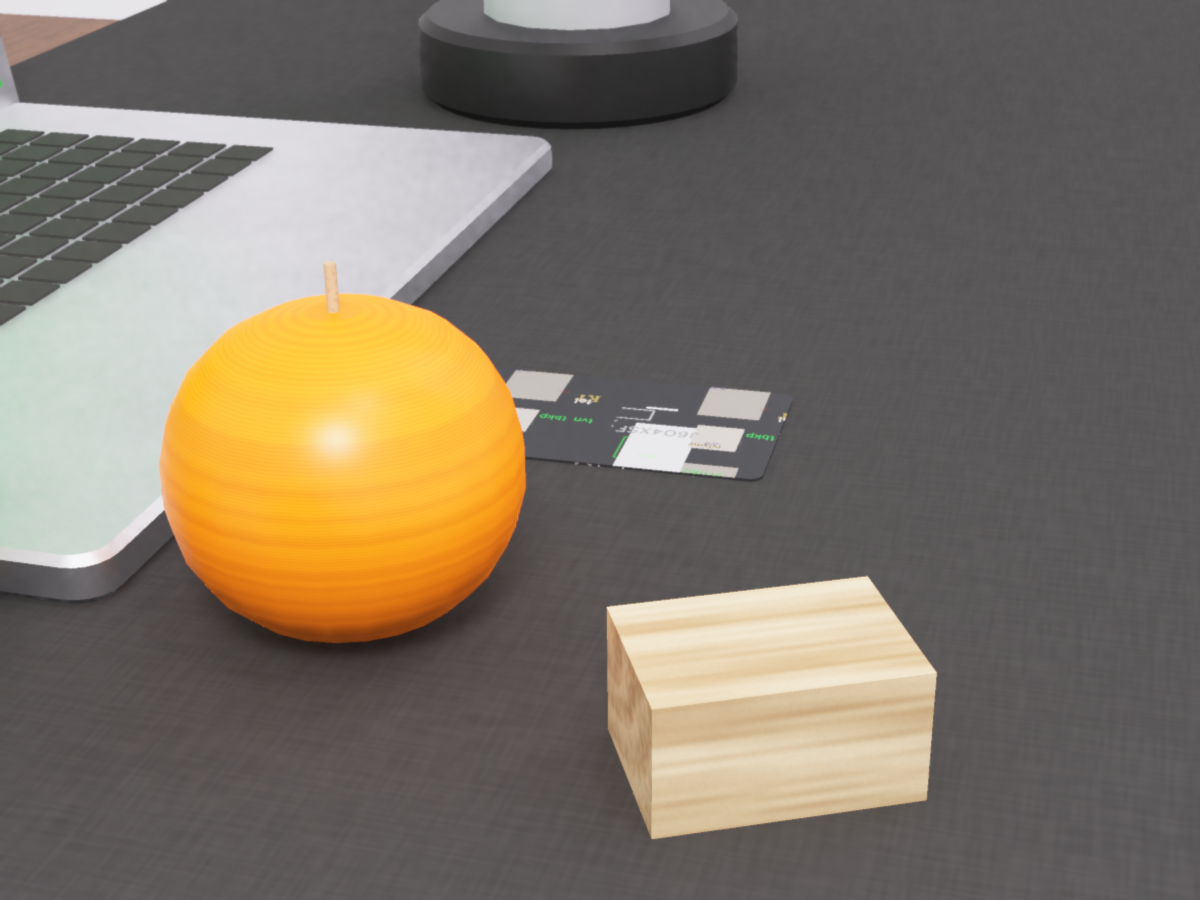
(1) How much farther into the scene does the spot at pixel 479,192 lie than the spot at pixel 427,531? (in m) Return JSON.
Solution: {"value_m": 0.278}
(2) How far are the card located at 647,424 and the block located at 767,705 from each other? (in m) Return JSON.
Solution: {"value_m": 0.174}
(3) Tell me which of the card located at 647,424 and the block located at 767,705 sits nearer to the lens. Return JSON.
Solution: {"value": "block"}
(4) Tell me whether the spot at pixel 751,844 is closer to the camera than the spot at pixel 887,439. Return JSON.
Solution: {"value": true}
